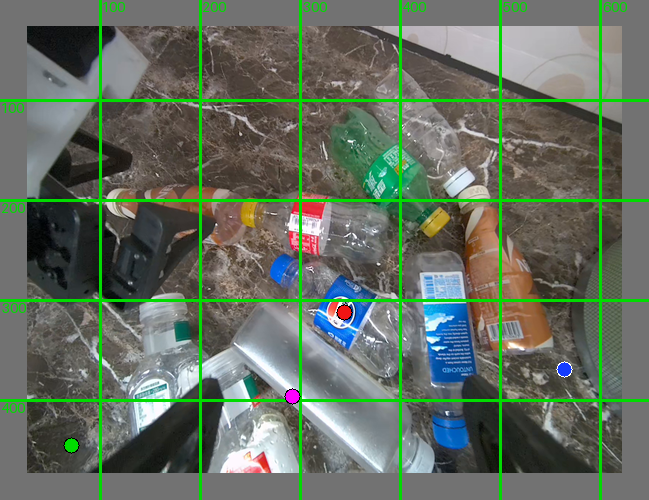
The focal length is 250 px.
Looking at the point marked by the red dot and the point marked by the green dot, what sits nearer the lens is the point marked by the red dot.
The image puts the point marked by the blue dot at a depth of 0.247 metres.
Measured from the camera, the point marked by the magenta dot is 0.223 metres away.
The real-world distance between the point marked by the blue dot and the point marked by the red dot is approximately 0.246 metres.
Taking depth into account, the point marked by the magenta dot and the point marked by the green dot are 0.262 metres apart.
